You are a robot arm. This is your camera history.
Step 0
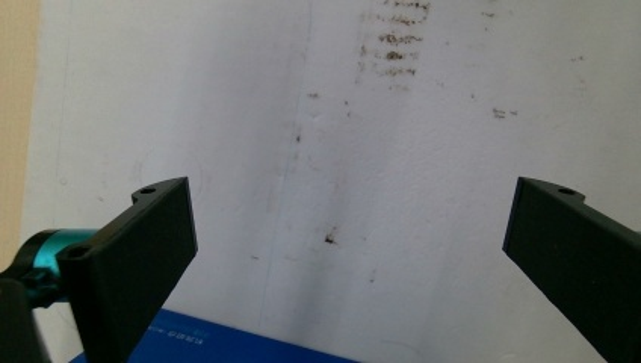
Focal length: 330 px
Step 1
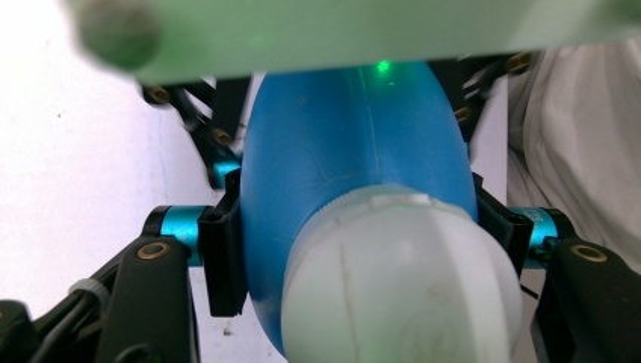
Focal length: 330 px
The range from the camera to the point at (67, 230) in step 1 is 272 millimetres.
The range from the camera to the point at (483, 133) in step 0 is 222 millimetres.
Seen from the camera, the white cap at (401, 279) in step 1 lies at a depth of 53 millimetres.
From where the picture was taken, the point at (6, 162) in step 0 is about 257 millimetres away.
